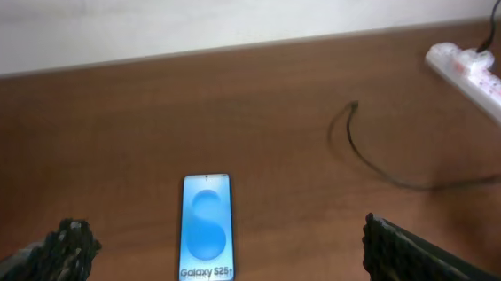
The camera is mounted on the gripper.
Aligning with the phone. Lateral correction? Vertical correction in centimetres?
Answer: left: 3.2 cm, then down: 24.7 cm
